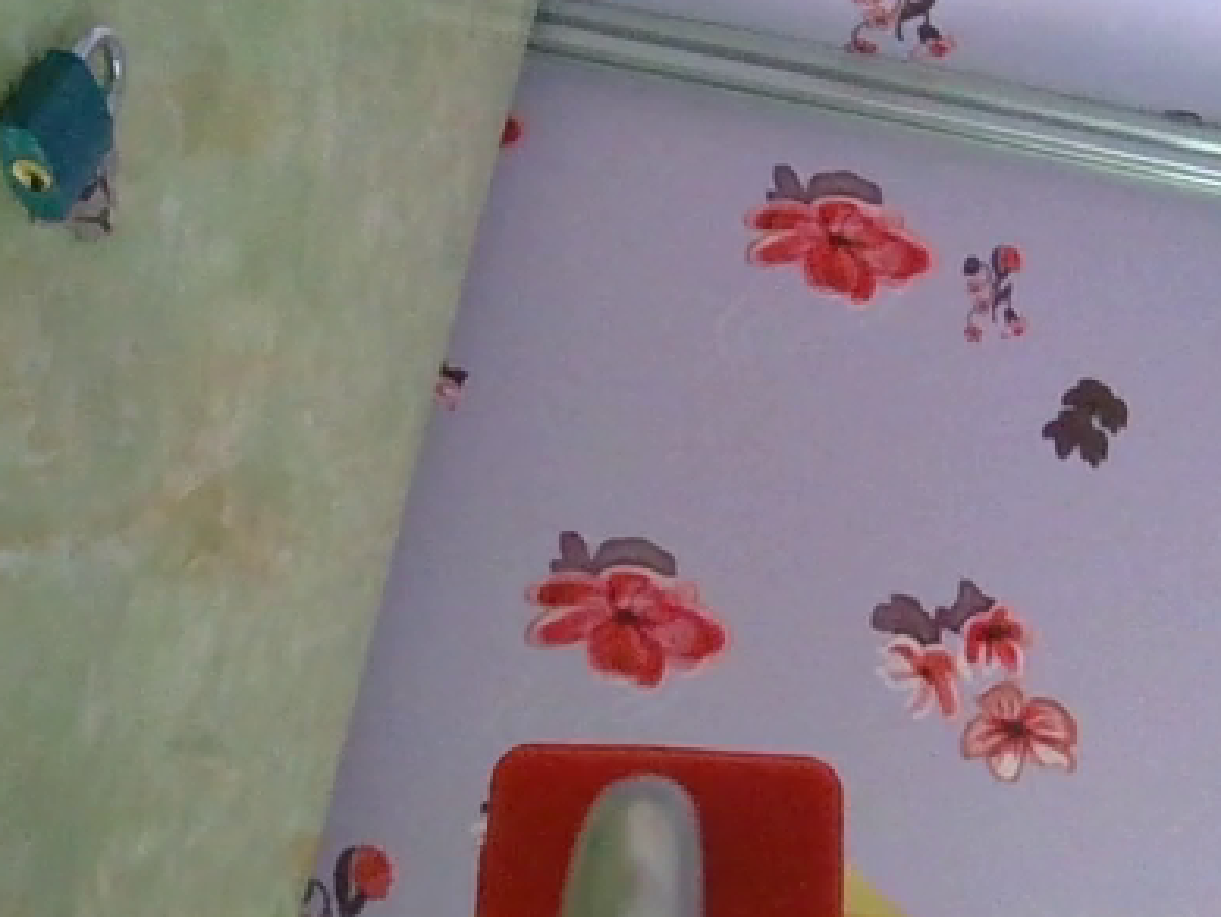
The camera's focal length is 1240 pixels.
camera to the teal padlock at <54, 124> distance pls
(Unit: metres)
0.244 m.

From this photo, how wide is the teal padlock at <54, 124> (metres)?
0.023 m.

